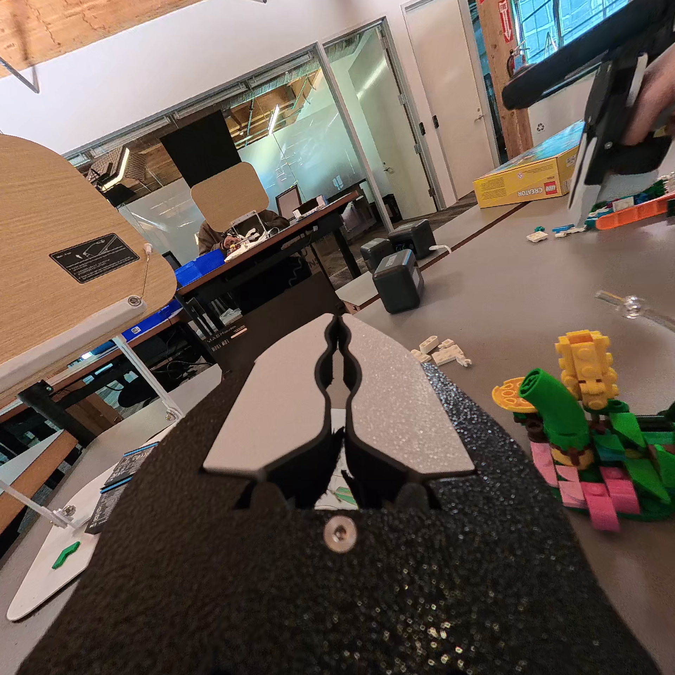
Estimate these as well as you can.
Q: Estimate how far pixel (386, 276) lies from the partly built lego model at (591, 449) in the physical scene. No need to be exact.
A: 26 cm
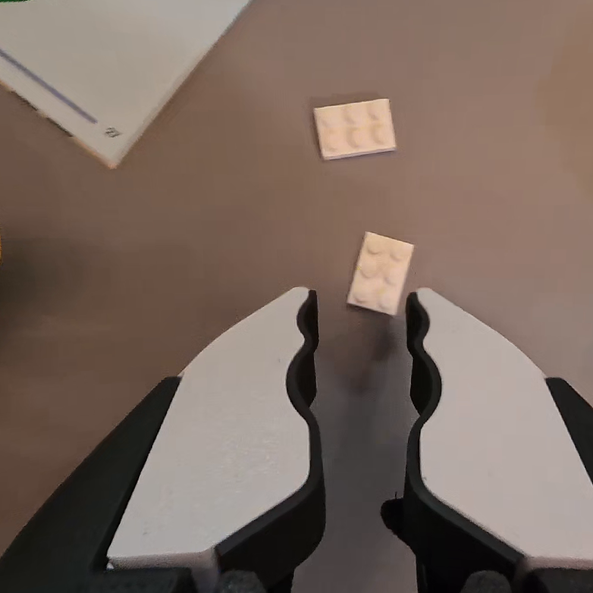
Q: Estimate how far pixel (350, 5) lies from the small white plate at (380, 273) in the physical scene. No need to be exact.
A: 9 cm
